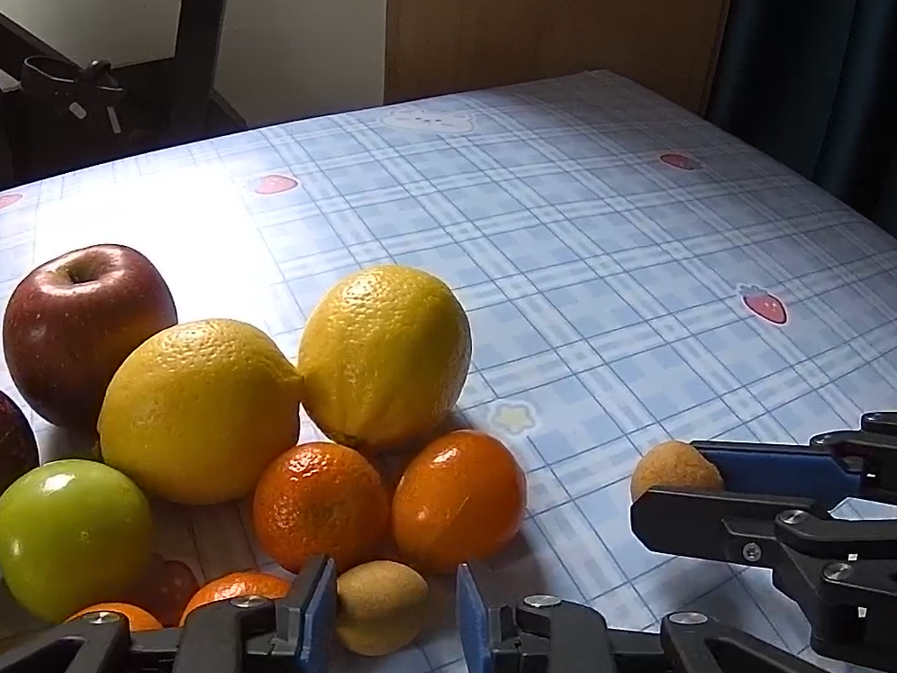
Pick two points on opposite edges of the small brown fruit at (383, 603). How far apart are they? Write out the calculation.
True size ≈ 2.5 cm
Edges: (383, 560), (383, 656)
Size in pixels = 656 − 560 = 96 px
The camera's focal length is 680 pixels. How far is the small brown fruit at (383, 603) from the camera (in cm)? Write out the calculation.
Depth = focal length × true size ÷ size in pixels = 680 × 2.5 ÷ 96 = 17.7 cm
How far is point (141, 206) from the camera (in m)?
0.347
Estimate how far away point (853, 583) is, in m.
0.106
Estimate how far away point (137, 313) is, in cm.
20.6
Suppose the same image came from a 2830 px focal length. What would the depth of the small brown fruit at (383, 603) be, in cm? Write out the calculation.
Depth = focal length × true size ÷ size in pixels = 2830 × 2.5 ÷ 96 = 73.7 cm
